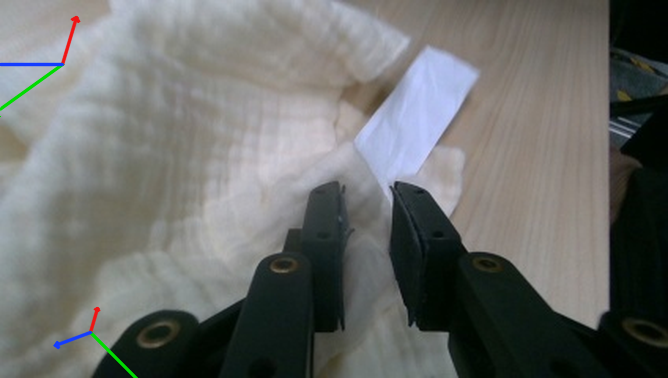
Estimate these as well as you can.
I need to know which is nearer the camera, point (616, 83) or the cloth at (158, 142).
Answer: The cloth at (158, 142)
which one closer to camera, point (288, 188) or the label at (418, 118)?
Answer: Point (288, 188)
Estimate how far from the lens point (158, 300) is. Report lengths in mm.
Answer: 89 millimetres
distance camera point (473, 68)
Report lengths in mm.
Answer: 184 millimetres
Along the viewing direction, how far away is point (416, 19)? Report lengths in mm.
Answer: 197 millimetres
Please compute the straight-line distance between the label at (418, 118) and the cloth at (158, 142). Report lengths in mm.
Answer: 110 millimetres
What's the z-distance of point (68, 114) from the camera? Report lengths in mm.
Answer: 98 millimetres
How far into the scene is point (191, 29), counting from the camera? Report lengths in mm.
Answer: 131 millimetres
